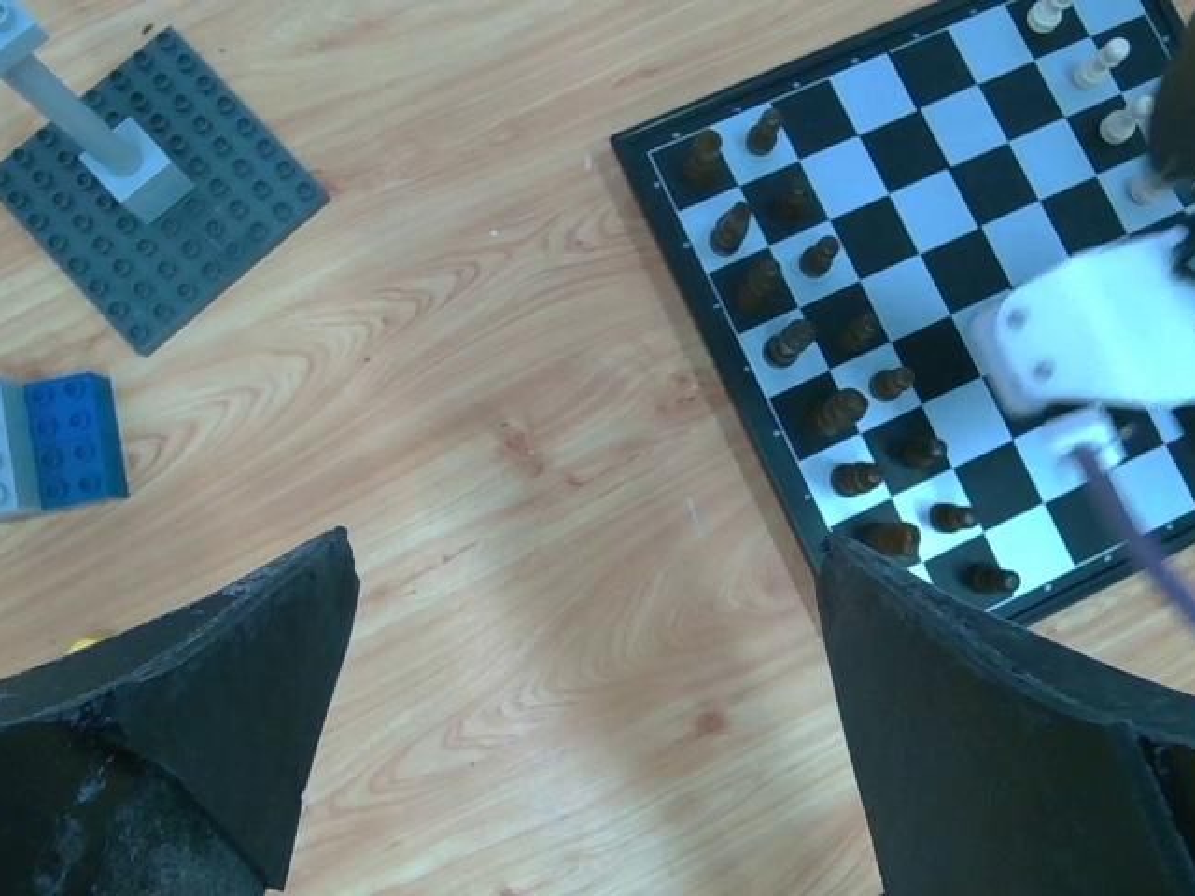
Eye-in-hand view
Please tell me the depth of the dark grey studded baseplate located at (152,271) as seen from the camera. ~0.416m
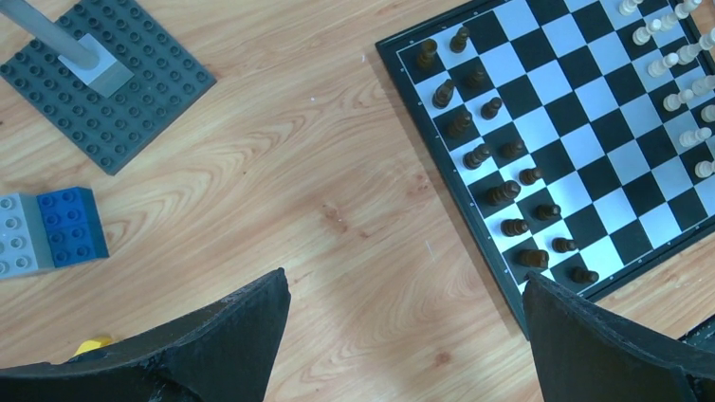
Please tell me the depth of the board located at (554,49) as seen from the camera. ~0.404m
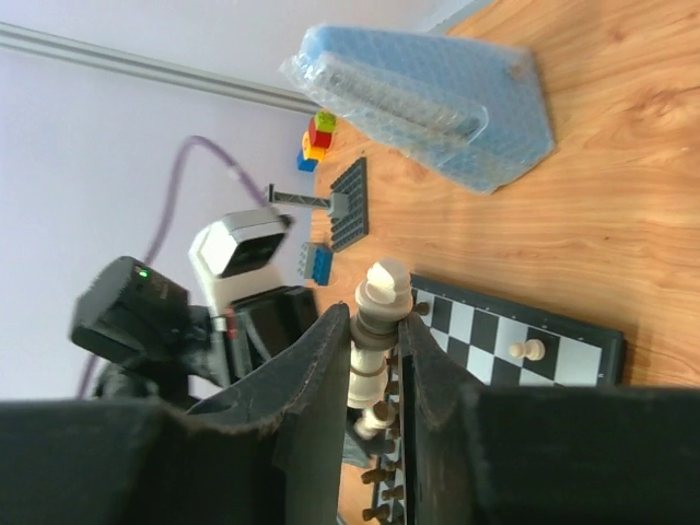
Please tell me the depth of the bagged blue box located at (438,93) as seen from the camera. ~0.365m
